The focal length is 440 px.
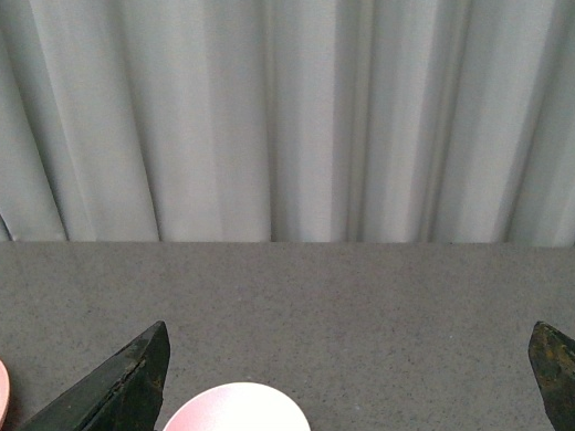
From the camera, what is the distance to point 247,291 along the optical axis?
23.16 inches

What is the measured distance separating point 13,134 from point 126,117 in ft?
0.493

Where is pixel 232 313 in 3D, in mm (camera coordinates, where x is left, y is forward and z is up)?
(68, 549, -123)

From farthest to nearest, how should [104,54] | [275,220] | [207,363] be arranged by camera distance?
[275,220] > [104,54] > [207,363]

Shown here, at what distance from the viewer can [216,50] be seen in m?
0.559

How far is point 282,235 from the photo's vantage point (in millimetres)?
741

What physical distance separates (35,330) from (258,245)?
31.3cm

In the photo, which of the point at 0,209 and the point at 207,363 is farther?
the point at 0,209

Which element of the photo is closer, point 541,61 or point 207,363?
point 207,363

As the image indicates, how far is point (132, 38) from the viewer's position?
1.886 feet

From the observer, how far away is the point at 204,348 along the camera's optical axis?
49.7 centimetres

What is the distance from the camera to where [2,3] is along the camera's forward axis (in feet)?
1.818

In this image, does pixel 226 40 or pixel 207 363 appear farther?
pixel 226 40

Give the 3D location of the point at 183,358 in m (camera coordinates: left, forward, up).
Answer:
(0.116, 0.486, -0.159)

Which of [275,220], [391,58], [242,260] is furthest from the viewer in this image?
[275,220]

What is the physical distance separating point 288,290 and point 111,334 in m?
0.224

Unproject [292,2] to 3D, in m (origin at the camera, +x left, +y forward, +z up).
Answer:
(-0.007, 0.560, 0.266)

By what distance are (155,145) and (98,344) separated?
287mm

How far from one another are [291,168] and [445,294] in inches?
11.32

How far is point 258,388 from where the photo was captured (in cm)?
39.4

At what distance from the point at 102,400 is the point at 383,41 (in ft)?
2.018

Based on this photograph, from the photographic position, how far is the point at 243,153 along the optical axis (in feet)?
2.096

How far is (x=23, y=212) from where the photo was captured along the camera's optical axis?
2.172 feet
